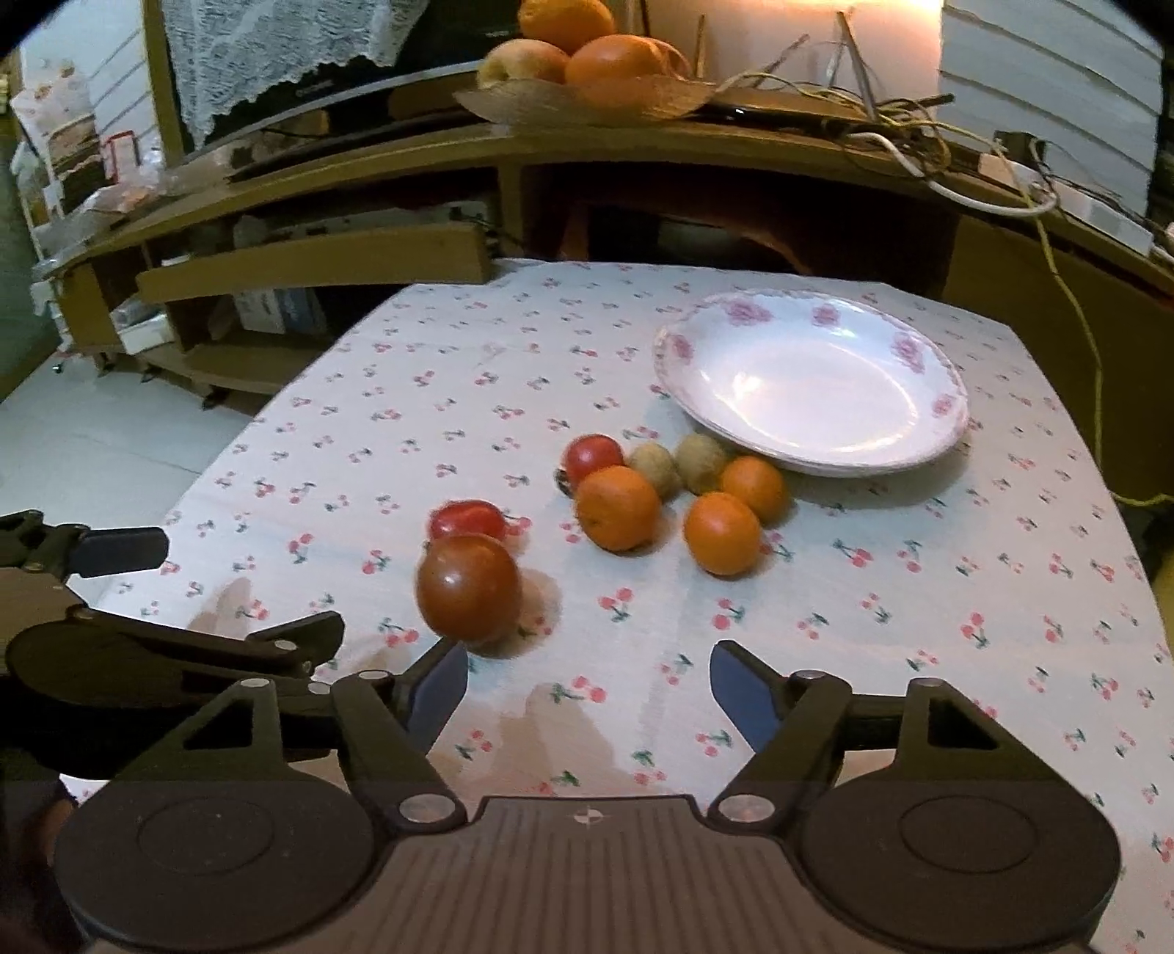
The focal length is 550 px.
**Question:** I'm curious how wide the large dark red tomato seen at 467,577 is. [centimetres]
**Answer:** My estimate is 3.8 centimetres.

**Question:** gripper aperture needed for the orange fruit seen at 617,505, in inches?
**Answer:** I'd say 1.4 inches.

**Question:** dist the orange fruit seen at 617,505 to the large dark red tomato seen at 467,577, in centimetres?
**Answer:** Roughly 6.9 centimetres.

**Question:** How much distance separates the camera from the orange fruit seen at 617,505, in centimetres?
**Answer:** It's roughly 21.9 centimetres from the lens.

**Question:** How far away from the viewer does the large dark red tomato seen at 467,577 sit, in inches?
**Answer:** 7.2 inches or so.

